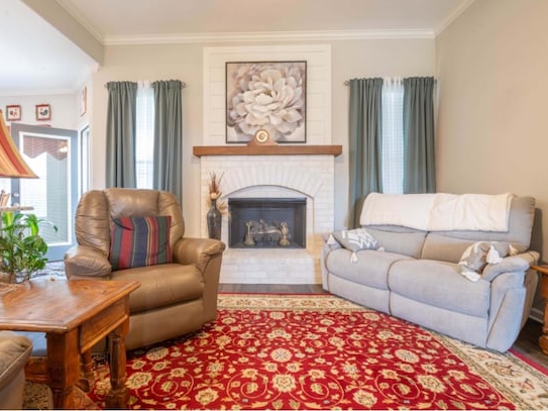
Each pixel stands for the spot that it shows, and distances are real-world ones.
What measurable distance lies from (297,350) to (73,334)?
1.32 meters

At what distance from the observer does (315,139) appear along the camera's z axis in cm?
369

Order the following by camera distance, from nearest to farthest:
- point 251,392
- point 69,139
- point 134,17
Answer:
point 251,392, point 134,17, point 69,139

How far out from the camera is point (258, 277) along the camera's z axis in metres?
3.30

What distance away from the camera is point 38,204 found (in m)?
4.13

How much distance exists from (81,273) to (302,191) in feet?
8.30

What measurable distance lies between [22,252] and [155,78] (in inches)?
117

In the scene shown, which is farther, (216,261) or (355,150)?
(355,150)

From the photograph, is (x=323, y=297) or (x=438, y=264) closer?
(x=438, y=264)

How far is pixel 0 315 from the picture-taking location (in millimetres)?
970

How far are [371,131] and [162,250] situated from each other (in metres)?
2.77

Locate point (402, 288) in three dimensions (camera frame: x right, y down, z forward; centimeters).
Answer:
(99, 64, 226)

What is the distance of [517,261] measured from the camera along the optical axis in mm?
1861

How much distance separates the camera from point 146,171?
368 cm

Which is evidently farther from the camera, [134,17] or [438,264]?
[134,17]

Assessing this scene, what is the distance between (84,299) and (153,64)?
3.44 meters

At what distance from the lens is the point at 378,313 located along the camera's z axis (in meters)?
2.46

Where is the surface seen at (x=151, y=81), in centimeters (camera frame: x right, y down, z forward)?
(-158, -160, 364)

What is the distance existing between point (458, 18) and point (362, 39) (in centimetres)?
101

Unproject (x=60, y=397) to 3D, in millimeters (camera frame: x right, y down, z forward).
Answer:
(-705, 632, 918)

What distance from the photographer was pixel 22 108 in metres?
4.51

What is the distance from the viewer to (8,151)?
3.51 ft

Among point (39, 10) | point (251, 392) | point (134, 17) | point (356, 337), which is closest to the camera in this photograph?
point (251, 392)
